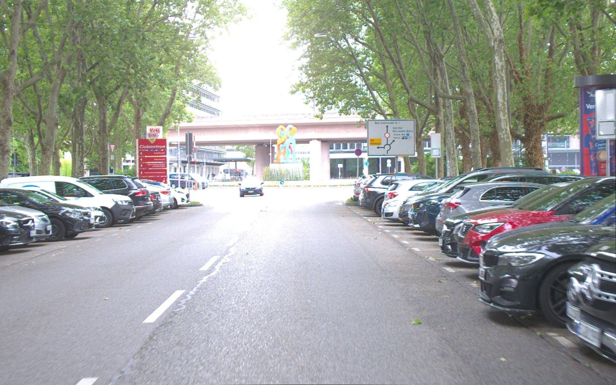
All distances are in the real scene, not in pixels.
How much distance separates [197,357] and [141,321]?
237cm

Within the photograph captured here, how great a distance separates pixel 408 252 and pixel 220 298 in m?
8.39

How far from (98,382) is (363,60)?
59.5m

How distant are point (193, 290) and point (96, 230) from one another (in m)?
14.4

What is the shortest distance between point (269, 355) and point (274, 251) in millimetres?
12618

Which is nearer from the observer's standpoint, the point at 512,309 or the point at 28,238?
the point at 512,309

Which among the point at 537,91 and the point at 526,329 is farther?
the point at 537,91

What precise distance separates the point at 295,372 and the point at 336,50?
59454 mm

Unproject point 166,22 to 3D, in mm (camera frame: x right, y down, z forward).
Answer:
(-7892, -9344, 62191)

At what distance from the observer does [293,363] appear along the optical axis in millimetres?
8839

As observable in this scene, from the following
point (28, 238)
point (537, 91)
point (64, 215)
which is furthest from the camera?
point (537, 91)

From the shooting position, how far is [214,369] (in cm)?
859

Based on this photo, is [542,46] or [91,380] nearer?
[91,380]

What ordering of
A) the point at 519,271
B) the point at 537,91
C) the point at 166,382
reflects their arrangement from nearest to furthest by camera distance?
the point at 166,382, the point at 519,271, the point at 537,91

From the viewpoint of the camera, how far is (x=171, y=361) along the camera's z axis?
8.98 m

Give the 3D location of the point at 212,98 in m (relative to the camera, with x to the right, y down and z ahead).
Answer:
(-6.35, -6.10, 74.57)

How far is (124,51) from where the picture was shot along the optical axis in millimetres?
48324

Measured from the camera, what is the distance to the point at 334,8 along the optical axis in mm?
58527

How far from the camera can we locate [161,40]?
5918 centimetres

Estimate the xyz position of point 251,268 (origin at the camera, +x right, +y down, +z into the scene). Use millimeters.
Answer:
(-898, 1289, 17975)

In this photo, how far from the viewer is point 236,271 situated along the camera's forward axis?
17.3 metres

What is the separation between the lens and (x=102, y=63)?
54.1m

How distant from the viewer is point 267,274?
54.7 ft
